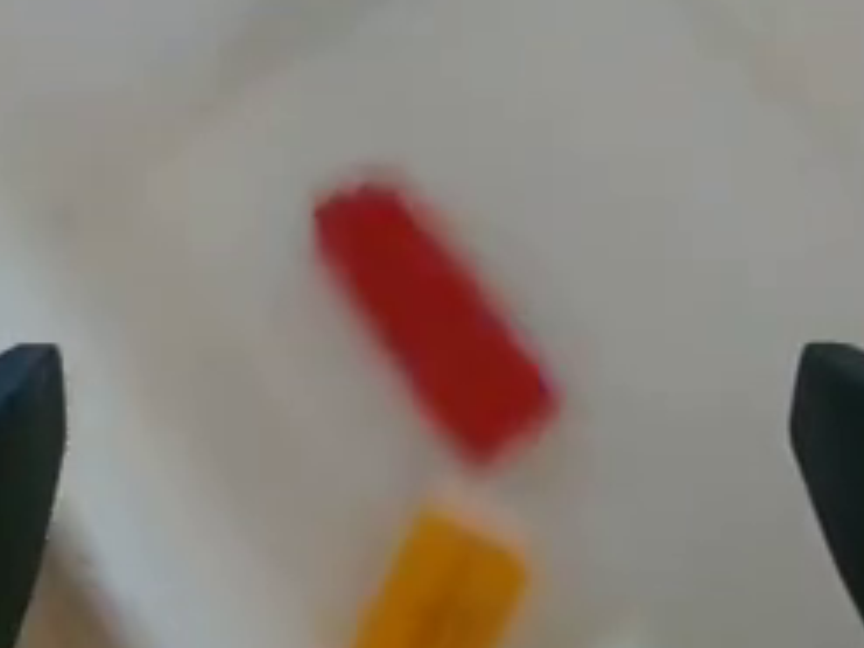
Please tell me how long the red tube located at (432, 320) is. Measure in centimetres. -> 11.4 cm.
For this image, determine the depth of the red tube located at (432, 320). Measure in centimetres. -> 40.5 cm.
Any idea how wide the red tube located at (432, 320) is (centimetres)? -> 4.1 cm.
